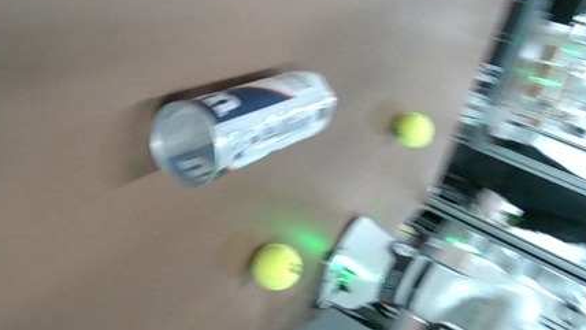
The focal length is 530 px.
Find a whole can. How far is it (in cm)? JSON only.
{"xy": [208, 136], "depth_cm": 43.4}
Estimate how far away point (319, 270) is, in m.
1.081
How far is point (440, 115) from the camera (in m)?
1.360
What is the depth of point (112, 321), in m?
0.547
